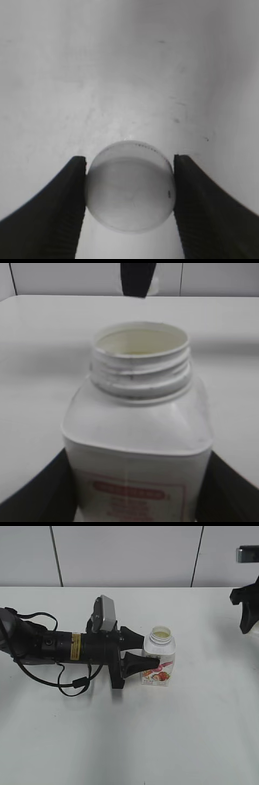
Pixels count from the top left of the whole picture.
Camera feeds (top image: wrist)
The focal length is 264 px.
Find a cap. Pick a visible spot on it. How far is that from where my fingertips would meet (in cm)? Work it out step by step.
Where the fingertips would meet: at (130, 175), depth ≈ 12.1 cm
Cap: at (129, 185), depth ≈ 10.7 cm
Forward = object depth − fingertip depth = 10.7 − 12.1 = -1.4 cm
Right of the fingertips ≈ 0.0 cm
Down from the fingertips ≈ 0.1 cm
Straight-line distance = √(forward² + right² + down²) = √((-1.4)² + 0.0² + 0.1²) = 1.4 cm
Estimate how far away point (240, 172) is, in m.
0.226
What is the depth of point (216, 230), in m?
0.068
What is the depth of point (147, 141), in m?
0.219
